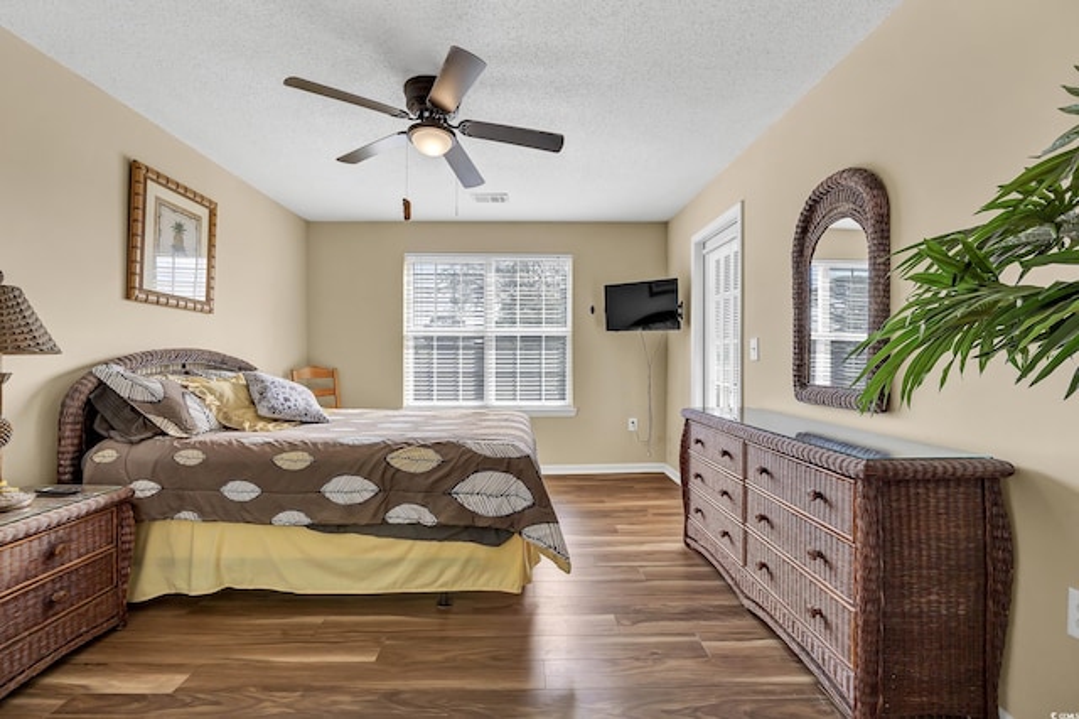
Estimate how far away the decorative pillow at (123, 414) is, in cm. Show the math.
Endpoints: (98, 384), (162, 434)
Actual size ≈ 38.2 cm
Size in the image = √((162 - 98)² + (434 - 384)²) = 81 px
Focal length ≈ 540 px
Depth = focal length · actual size / size in the image = 540 · 38.2 / 81 = 254.7 cm
